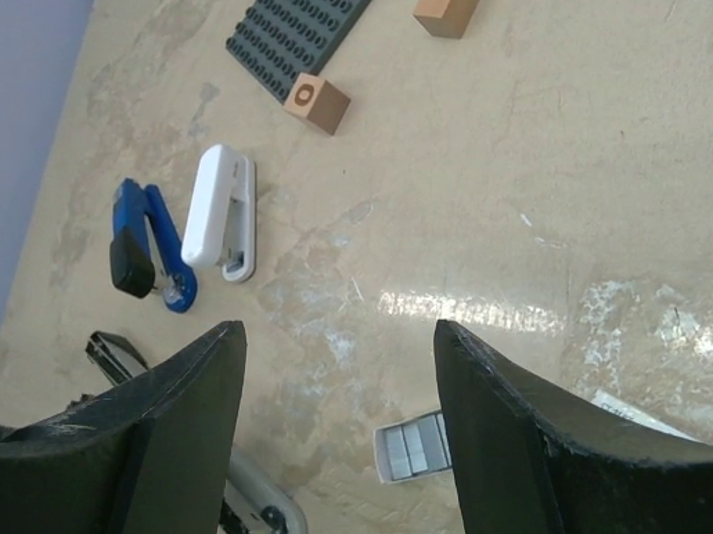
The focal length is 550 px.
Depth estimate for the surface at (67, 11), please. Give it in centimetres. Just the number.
77.8
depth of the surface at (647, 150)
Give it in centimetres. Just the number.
26.6
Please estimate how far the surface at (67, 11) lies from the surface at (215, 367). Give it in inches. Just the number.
34.1
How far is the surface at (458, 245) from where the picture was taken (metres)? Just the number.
0.315
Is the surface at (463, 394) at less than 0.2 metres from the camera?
yes
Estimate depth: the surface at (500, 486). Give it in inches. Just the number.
3.5
